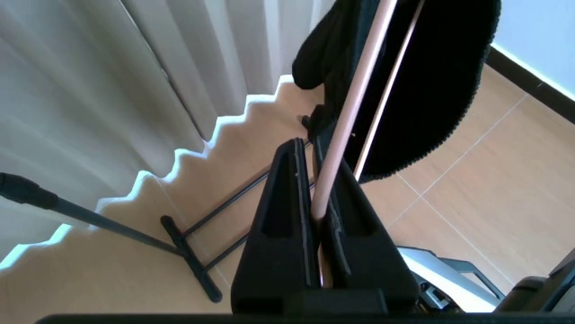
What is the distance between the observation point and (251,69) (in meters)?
1.116

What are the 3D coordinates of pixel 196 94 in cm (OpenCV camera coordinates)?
(-31.4, -24.1, 103.7)

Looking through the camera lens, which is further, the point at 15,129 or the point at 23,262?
the point at 23,262

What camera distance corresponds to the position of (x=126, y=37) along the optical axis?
2.426 ft

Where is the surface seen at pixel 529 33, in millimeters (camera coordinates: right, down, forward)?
(1062, -559, 1256)

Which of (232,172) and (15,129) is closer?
(15,129)

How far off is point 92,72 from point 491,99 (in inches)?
63.94

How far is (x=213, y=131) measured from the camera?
1259 mm

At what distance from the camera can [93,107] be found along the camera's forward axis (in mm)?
806

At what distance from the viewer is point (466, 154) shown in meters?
1.283

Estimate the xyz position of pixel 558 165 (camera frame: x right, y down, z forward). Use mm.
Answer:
(1169, 10, 1236)

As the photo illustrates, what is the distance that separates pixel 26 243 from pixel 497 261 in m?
1.798

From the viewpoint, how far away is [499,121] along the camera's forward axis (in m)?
1.340

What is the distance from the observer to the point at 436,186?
122.9cm

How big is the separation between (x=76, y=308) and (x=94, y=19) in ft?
3.349

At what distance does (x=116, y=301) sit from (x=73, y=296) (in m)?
0.173

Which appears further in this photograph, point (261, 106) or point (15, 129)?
point (261, 106)

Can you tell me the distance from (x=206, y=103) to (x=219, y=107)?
0.298ft

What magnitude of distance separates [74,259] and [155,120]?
676mm

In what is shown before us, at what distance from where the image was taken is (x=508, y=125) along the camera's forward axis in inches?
52.31

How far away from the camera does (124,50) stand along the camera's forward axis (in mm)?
764
